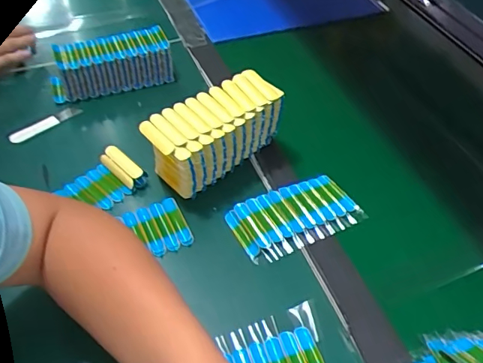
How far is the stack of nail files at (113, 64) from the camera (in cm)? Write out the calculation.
Edges: (50, 78), (171, 55)
Actual size ≈ 17.4 cm
Apparent size = √((171 - 50)² + (78 - 55)²) = 123 px
Focal length ≈ 470 px
Depth = focal length × actual size / apparent size = 470 × 17.4 / 123 = 66.5 cm
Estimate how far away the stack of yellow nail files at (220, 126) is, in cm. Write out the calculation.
Edges: (154, 159), (284, 94)
Actual size ≈ 17.3 cm
Apparent size = √((284 - 154)² + (159 - 94)²) = 145 px
Depth = focal length × actual size / apparent size = 470 × 17.3 / 145 = 56.1 cm
